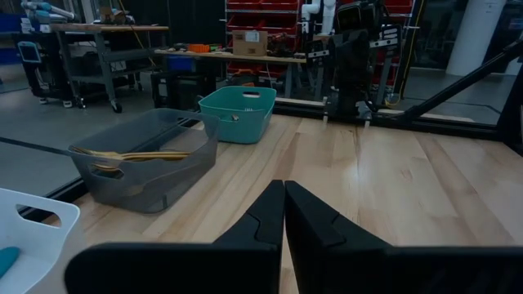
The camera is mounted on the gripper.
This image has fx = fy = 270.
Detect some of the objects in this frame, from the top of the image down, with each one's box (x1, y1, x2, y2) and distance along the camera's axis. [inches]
1. red storage bin: [226, 14, 265, 30], 147.4 in
2. red storage bin: [261, 16, 297, 35], 145.8 in
3. wooden workbench: [50, 24, 169, 32], 122.5 in
4. cardboard box: [232, 31, 267, 56], 109.4 in
5. wooden workbench: [154, 50, 306, 64], 109.2 in
6. red storage bin: [227, 62, 262, 74], 140.1 in
7. red storage bin: [259, 65, 288, 78], 131.2 in
8. black storage case: [151, 71, 216, 111], 116.9 in
9. teal plastic object: [199, 87, 276, 144], 20.9 in
10. gray plastic basket: [69, 109, 219, 213], 13.0 in
11. wooden workbench: [76, 115, 523, 246], 16.9 in
12. white plastic basket: [0, 189, 86, 294], 10.8 in

